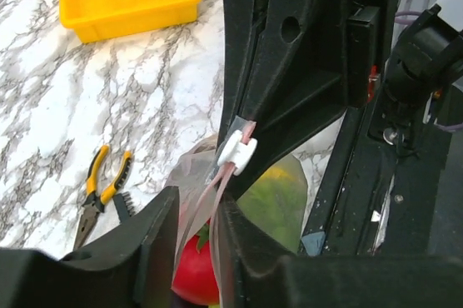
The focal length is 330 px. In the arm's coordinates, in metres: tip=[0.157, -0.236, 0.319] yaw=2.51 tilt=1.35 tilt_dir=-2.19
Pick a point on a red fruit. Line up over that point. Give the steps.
Red fruit: at (195, 274)
Going straight down, the gripper lands at: (196, 204)
Gap right in the image ~ -0.009 m
Gap up in the image ~ -0.019 m
Image right, in the arm's axes = (cos(yaw), sin(yaw)) = (cos(2.51), sin(2.51)) = (-0.807, 0.590)
Image up, in the arm's axes = (-sin(yaw), cos(yaw)) = (-0.590, -0.807)
Move = gap right * image right + gap up * image up = -0.009 * (-0.807, 0.590) + (-0.019) * (-0.590, -0.807) = (0.018, 0.010) m
Goal = tip + move = (0.157, -0.236) + (0.018, 0.010) = (0.175, -0.226) m
Length of the move = sqrt(0.018**2 + 0.010**2) = 0.021 m
Already lined up (within 0.02 m)? 0.021 >= 0.02, so no
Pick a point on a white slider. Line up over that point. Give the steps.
White slider: at (238, 154)
Going straight down, the gripper lands at: (196, 204)
Gap right in the image ~ 0.020 m
Gap up in the image ~ 0.016 m
Image right, in the arm's axes = (cos(yaw), sin(yaw)) = (cos(2.51), sin(2.51)) = (-0.807, 0.590)
Image up, in the arm's axes = (-sin(yaw), cos(yaw)) = (-0.590, -0.807)
Move = gap right * image right + gap up * image up = 0.020 * (-0.807, 0.590) + 0.016 * (-0.590, -0.807) = (-0.026, -0.001) m
Goal = tip + move = (0.157, -0.236) + (-0.026, -0.001) = (0.131, -0.237) m
Length of the move = sqrt((-0.026)**2 + (-0.001)**2) = 0.026 m
Already lined up (within 0.02 m)? 0.026 >= 0.02, so no
